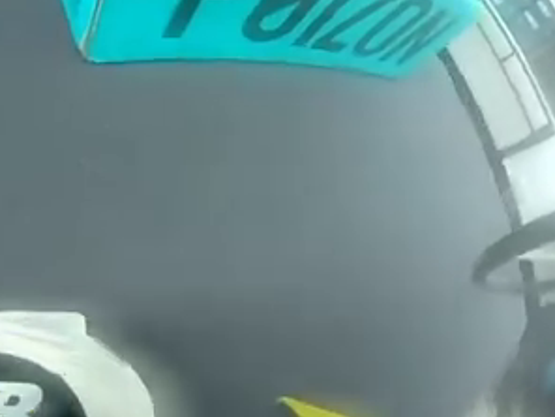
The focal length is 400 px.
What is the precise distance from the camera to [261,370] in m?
0.239

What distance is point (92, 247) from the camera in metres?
0.200

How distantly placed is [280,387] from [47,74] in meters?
0.257

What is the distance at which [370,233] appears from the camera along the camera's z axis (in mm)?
340

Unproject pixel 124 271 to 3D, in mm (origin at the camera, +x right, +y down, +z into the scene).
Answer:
(-85, 35, 207)

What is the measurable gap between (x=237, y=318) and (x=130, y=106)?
15.3 cm

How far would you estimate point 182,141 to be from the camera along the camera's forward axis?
0.842 ft

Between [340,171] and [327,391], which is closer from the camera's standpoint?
[327,391]

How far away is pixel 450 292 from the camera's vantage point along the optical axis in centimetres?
40.3

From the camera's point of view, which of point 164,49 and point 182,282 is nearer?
point 182,282

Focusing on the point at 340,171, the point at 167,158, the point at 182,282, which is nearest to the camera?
the point at 182,282

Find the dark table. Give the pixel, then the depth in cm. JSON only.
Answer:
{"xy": [115, 179], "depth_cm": 22.1}

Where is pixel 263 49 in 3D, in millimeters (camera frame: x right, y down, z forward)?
(-4, -129, 310)

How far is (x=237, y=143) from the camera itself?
0.928ft

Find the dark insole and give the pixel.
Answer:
[32, 416]

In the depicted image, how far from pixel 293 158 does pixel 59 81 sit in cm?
18.0

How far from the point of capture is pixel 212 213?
0.252 meters

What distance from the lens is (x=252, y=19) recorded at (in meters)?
0.266

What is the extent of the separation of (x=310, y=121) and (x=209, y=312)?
189 mm
